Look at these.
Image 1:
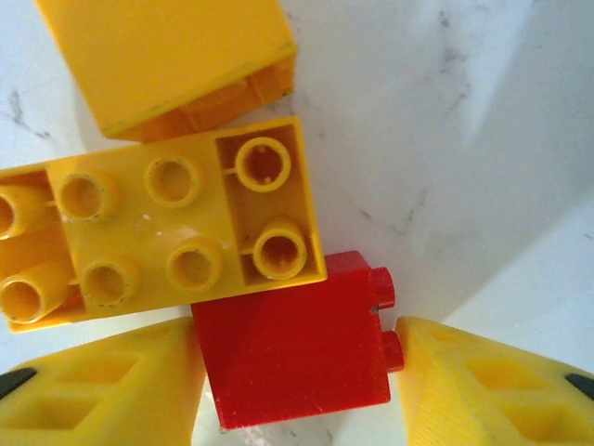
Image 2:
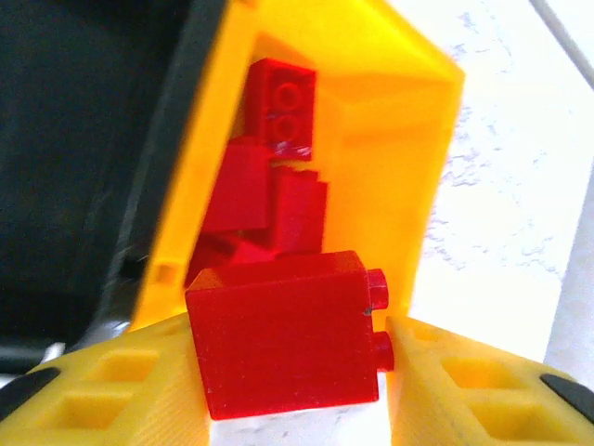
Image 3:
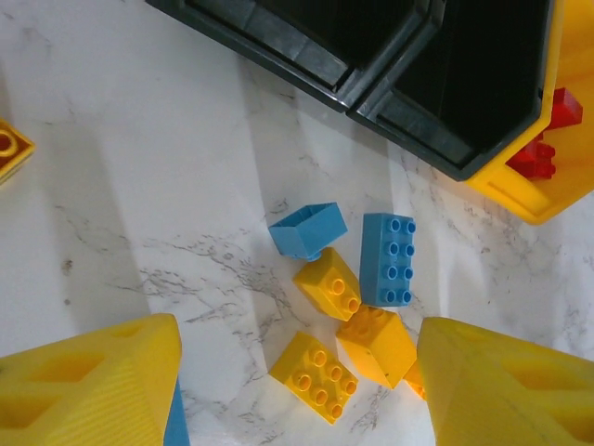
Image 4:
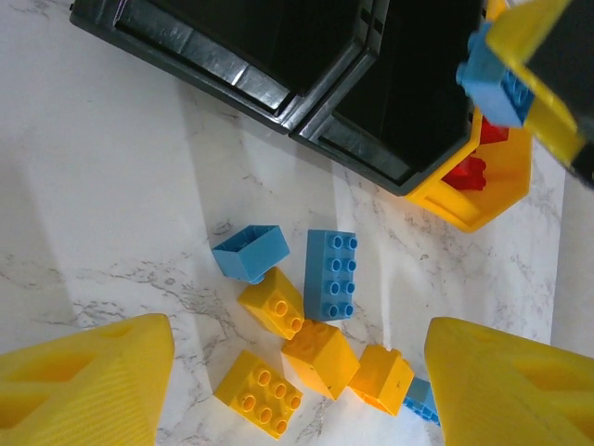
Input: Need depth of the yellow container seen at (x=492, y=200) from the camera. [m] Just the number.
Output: 0.352
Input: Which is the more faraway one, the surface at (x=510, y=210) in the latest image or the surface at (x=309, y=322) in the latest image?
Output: surface at (x=510, y=210) in the latest image
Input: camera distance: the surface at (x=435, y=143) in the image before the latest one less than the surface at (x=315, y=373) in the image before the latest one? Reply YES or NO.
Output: NO
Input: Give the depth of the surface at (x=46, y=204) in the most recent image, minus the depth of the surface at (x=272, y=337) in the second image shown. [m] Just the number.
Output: 0.088
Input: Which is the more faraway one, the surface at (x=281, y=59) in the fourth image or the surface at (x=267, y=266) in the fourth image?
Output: surface at (x=281, y=59) in the fourth image
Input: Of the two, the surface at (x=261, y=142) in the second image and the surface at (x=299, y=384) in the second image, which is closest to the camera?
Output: surface at (x=299, y=384) in the second image
